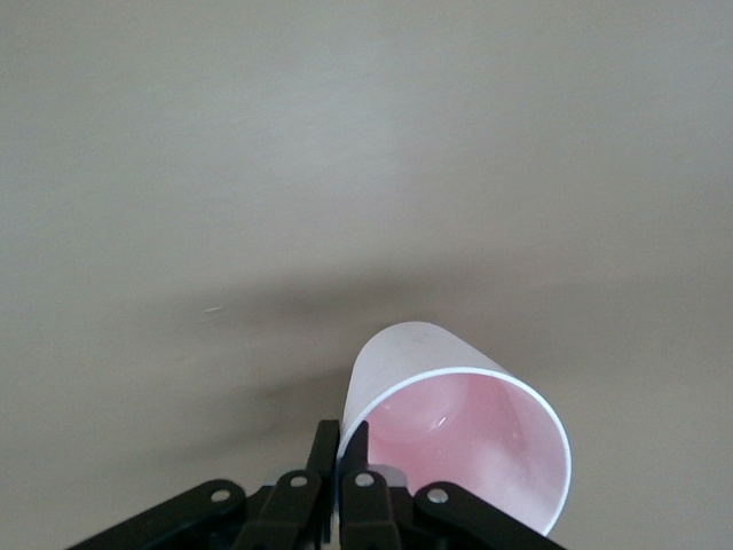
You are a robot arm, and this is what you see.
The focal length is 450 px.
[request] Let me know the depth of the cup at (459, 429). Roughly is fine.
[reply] Its depth is about 22 centimeters.
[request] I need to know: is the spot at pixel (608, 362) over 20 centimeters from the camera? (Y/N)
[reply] Y
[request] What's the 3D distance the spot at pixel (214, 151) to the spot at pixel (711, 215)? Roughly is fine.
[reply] Around 31 centimeters, point to point.
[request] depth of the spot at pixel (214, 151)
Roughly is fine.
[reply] Around 25 centimeters.
